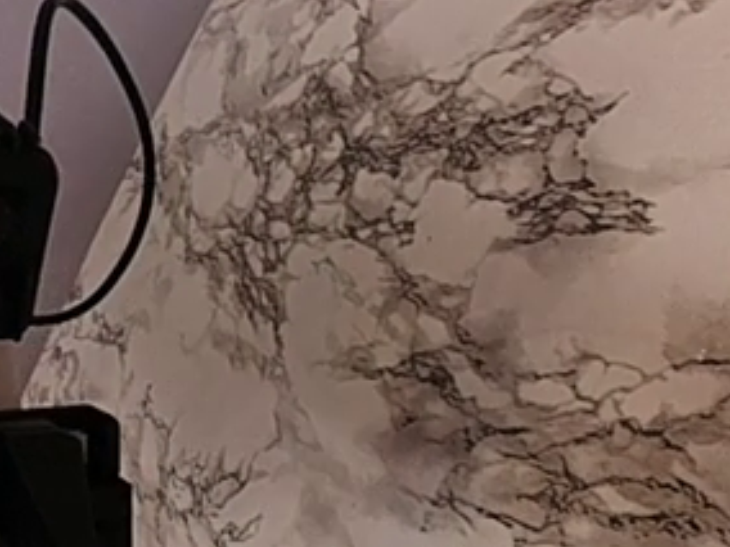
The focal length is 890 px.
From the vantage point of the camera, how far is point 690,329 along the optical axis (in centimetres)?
24.1

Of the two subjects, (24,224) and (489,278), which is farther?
(489,278)

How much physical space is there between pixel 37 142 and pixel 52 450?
0.240 ft

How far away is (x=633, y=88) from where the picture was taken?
0.295 m

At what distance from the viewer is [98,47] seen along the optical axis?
73.5cm

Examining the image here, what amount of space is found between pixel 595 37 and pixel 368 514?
0.196m

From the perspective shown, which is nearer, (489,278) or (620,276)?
(620,276)

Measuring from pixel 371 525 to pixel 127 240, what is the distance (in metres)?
0.403

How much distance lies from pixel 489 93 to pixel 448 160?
33 millimetres

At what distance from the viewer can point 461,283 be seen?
0.330 m

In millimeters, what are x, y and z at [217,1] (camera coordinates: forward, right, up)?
(723, -124, 232)

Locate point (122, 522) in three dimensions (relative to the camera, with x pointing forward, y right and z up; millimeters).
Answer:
(227, -64, -68)

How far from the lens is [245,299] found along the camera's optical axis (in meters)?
0.462

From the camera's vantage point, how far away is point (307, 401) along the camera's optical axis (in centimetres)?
37.8

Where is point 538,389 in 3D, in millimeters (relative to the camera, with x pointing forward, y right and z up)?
(279, 56, -37)

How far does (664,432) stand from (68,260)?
0.618 meters

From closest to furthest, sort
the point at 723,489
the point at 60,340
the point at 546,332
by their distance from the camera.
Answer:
the point at 723,489 → the point at 546,332 → the point at 60,340

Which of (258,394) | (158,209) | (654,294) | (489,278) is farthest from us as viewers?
(158,209)

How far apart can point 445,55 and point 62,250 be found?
0.464 m

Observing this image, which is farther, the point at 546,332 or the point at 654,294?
the point at 546,332

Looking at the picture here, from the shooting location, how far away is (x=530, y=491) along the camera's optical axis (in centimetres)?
26.4

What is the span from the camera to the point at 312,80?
50.4cm

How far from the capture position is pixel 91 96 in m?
0.738
